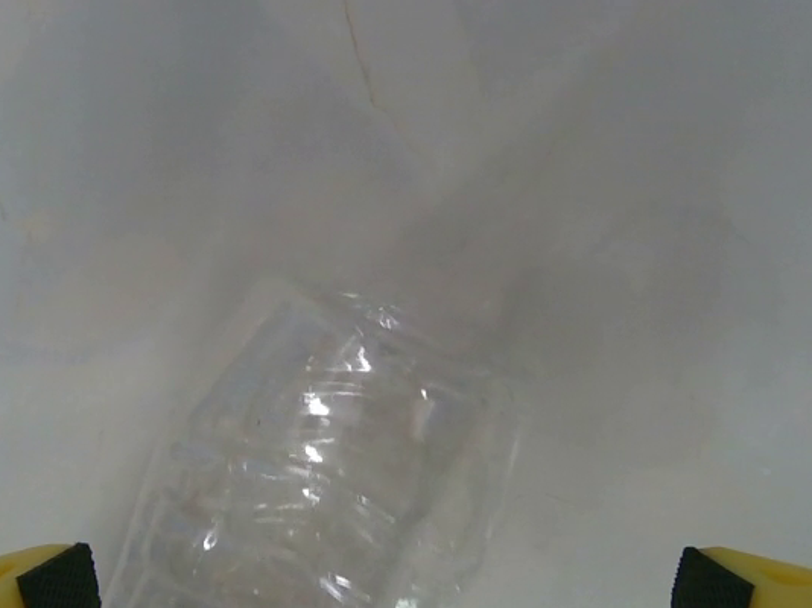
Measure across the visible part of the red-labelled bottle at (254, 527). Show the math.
True size ≈ 9.2 cm
Opposite edges: (141, 486), (444, 596)
Size in the image = √((444 − 141)² + (596 − 486)²) = 322 px
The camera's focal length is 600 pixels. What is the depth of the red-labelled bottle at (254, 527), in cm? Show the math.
Depth = focal length × true size ÷ size in the image = 600 × 9.2 ÷ 322 = 17.1 cm
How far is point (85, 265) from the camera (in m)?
0.173
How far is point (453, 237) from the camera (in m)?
0.143
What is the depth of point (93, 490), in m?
0.179
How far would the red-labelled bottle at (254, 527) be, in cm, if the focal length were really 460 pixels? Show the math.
Depth = focal length × true size ÷ size in the image = 460 × 9.2 ÷ 322 = 13.1 cm
